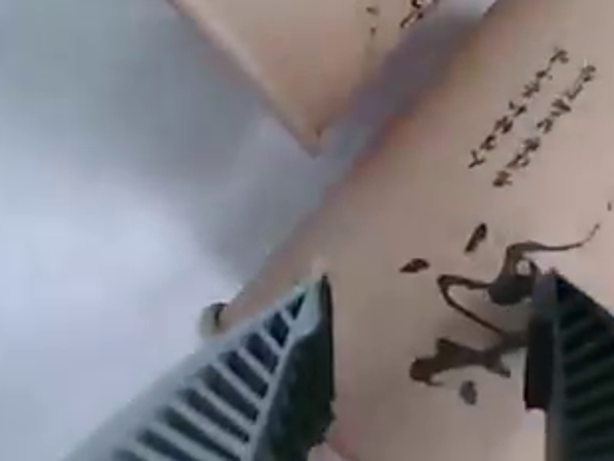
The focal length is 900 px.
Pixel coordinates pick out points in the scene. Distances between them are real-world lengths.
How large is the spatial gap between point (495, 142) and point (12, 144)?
0.097 metres

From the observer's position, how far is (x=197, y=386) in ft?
0.348

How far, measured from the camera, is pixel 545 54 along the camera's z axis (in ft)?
0.425

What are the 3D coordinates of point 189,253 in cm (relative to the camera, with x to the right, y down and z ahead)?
(-2.3, 0.4, 18.0)

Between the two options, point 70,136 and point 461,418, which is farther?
point 70,136

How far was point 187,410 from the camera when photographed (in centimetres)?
10.3

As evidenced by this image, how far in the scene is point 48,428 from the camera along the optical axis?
0.190 metres

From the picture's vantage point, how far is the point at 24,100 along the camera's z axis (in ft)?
0.576

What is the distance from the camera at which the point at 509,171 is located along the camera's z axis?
0.126m

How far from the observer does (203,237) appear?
0.179m

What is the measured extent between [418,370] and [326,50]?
0.150ft

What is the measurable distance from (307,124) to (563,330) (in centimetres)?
4.6

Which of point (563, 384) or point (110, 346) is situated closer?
point (563, 384)

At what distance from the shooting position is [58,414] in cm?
19.0

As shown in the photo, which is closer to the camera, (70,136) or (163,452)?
(163,452)

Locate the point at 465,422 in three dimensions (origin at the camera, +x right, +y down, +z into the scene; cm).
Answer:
(2.2, 2.6, 12.6)

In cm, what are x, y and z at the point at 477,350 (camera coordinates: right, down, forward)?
(2.4, 1.6, 12.5)

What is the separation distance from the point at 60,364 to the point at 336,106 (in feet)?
0.294

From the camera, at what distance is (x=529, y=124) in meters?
0.127

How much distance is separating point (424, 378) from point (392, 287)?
0.013 metres

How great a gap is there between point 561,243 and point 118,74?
3.60 inches
